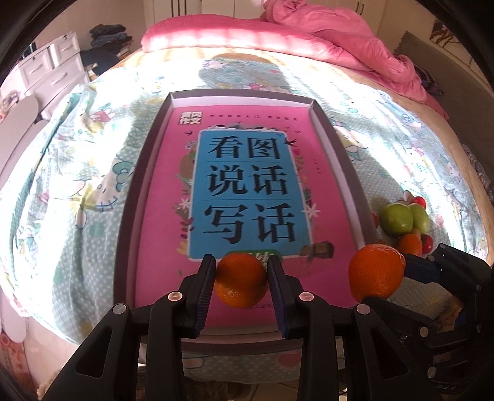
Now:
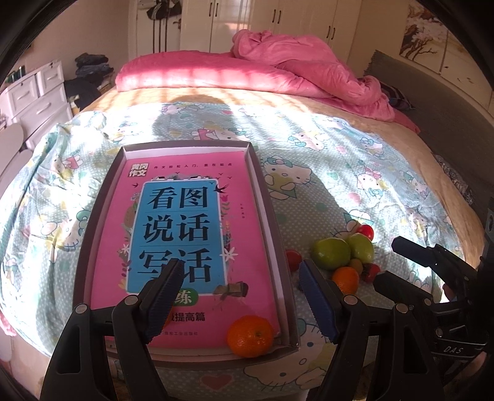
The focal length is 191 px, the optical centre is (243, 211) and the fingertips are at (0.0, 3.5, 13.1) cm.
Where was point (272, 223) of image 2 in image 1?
[352, 180]
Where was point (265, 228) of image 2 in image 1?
[342, 186]
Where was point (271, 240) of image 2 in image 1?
[351, 198]
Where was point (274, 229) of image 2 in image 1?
[355, 186]
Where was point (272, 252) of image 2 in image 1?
[353, 211]
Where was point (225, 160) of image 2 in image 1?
[289, 115]
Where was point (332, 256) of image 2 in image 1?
[401, 221]
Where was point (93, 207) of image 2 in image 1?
[139, 155]
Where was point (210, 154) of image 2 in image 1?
[272, 107]
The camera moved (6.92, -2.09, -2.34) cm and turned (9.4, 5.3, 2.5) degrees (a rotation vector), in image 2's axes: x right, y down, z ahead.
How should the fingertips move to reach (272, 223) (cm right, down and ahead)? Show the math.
In image 1: (352, 180)
Lens distortion: too large to triangulate
Depth ≈ 22.1 cm
Right of the camera = (x − centre x) × depth / focal length = (272 − 243) × 22.1 / 191 = 3.4 cm
Down from the camera = (y − centre y) × depth / focal length = (223 − 211) × 22.1 / 191 = 1.4 cm
Offset = (right, down, depth) − fingertips = (3.4, 1.4, 22.1) − (0.0, 3.5, 13.1) = (3.4, -2.1, 9.0) cm
Would closing now pinch that exact spot? no
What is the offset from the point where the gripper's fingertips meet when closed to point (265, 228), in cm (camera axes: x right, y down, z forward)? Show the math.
In image 1: (342, 186)
Lens distortion: too large to triangulate
Depth ≈ 23.4 cm
Right of the camera = (x − centre x) × depth / focal length = (265 − 243) × 23.4 / 191 = 2.7 cm
Down from the camera = (y − centre y) × depth / focal length = (228 − 211) × 23.4 / 191 = 2.1 cm
Offset = (right, down, depth) − fingertips = (2.7, 2.1, 23.4) − (0.0, 3.5, 13.1) = (2.7, -1.4, 10.3) cm
Would closing now pinch that exact spot? no
